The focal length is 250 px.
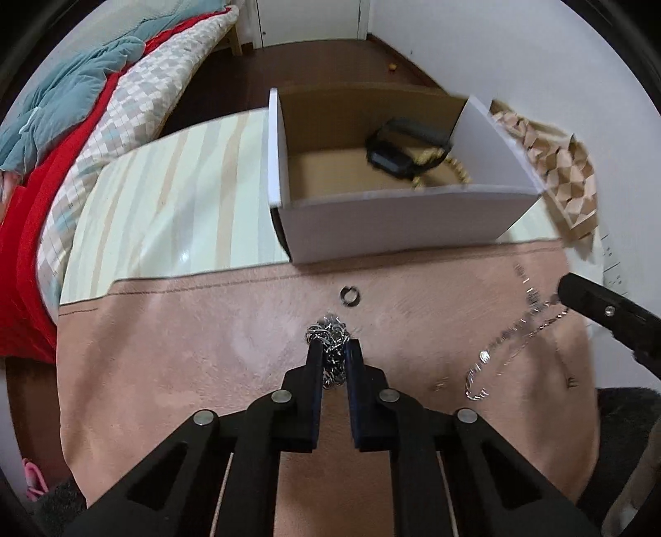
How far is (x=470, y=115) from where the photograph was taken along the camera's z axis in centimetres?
17.0

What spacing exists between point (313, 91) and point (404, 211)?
0.124 meters

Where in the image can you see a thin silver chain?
(508, 335)

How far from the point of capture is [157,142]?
23.7cm

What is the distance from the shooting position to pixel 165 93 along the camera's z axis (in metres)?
0.325

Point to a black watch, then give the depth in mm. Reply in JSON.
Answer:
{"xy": [397, 159], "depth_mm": 203}

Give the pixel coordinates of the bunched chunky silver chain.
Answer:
(331, 331)

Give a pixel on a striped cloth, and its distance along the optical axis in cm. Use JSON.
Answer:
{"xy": [174, 198], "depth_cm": 19.0}

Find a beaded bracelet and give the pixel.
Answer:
(463, 174)

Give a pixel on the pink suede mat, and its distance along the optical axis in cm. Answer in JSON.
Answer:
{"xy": [186, 351], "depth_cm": 15.4}

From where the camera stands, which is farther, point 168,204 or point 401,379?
point 168,204

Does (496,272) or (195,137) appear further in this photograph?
(195,137)

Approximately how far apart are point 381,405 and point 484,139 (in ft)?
0.719

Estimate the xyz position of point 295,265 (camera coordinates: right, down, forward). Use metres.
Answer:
(-0.026, -0.011, 0.178)

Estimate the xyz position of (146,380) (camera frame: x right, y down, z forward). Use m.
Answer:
(-0.141, 0.076, 0.143)

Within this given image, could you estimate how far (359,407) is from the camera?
2.98 inches

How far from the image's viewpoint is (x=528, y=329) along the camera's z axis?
0.537ft

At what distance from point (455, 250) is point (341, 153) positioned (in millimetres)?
134

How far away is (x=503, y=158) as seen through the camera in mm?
152

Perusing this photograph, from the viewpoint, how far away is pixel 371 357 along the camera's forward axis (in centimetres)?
15.8

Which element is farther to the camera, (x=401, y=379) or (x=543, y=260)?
(x=543, y=260)

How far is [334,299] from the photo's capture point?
170 millimetres

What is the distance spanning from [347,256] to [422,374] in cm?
9.7
